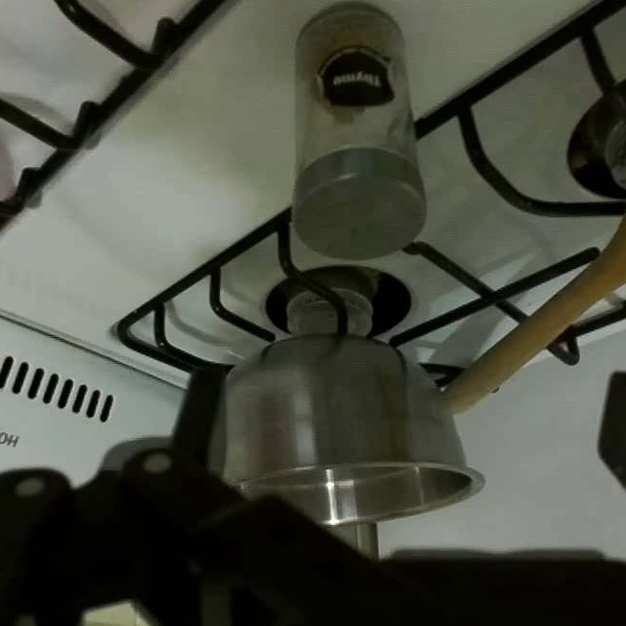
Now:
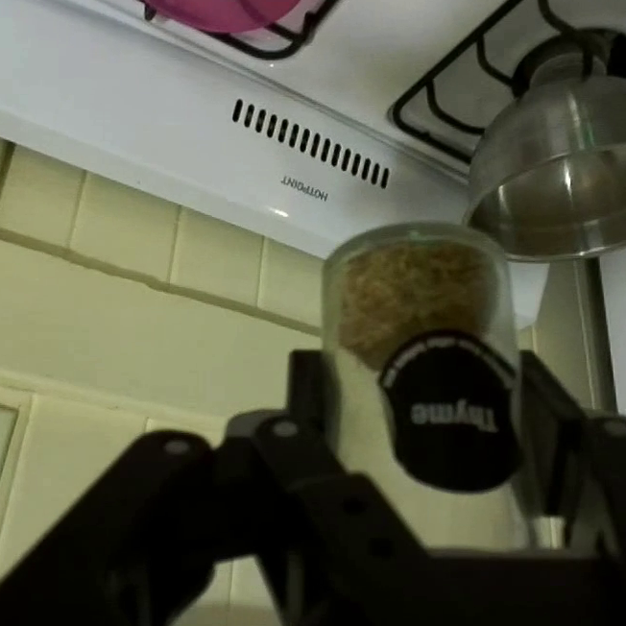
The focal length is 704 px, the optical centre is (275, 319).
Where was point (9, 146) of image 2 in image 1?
out of view
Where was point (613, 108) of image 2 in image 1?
[366, 395]
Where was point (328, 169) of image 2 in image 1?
[23, 403]
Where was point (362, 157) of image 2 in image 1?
[75, 384]
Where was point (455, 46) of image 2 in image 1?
[186, 274]
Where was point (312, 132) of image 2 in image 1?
[1, 356]
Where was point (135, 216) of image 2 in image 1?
out of view
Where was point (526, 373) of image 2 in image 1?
on the gripper
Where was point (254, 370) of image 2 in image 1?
out of view
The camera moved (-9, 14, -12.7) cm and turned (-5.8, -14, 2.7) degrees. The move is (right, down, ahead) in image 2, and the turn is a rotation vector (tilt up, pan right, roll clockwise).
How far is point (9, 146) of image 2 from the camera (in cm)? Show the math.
Match in image 1: out of view, so can't triangulate
Depth by eye ≈ 55.2 cm
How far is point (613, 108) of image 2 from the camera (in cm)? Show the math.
Match in image 1: (366, 395)
Lens distortion: small
With the camera's turn undone = (366, 395) rotated by (5.8, 14, -2.7) degrees = (551, 317)
Parallax in y = 317 − 108 = 209 px
Pixels from centre = 317 − 319 = -2 px
Depth = (focal length × move down − pixels from centre × move ahead) ÷ parallax = (704 × 14 − (-2) × (-12.7)) ÷ 209 = (9856 − 25.4) ÷ 209 = 9830.6 ÷ 209 = 47.0 cm
